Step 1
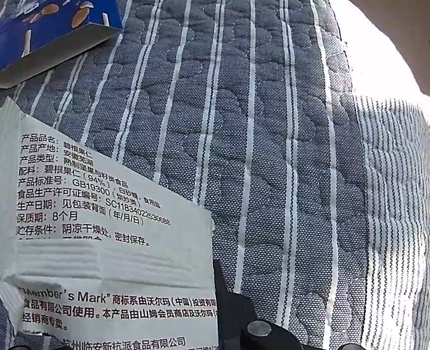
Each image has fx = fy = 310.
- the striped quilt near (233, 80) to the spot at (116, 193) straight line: 10.6 centimeters.
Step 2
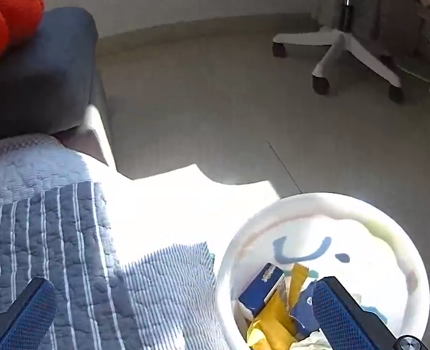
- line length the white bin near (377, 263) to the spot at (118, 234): 26.8 centimeters.
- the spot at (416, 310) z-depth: 20.0 centimeters.
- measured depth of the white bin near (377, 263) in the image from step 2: 27.7 centimeters.
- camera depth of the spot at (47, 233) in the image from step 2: 29.4 centimeters.
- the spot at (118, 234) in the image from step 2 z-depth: 29.8 centimeters.
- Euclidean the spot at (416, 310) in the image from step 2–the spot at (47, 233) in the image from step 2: 36.7 centimeters.
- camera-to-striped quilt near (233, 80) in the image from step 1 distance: 16.0 centimeters.
